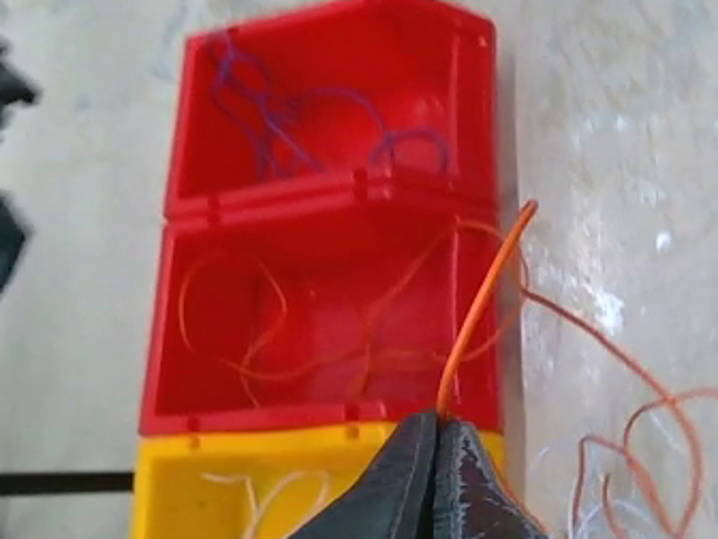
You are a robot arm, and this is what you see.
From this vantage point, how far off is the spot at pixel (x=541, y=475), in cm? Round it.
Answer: I'd estimate 42 cm.
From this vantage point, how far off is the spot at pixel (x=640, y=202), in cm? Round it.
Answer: I'd estimate 44 cm.
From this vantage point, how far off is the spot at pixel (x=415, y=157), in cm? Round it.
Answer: I'd estimate 51 cm.
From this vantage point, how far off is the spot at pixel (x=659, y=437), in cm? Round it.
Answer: I'd estimate 40 cm.
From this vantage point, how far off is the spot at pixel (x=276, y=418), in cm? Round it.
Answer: I'd estimate 41 cm.
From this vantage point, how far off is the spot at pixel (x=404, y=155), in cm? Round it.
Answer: I'd estimate 52 cm.
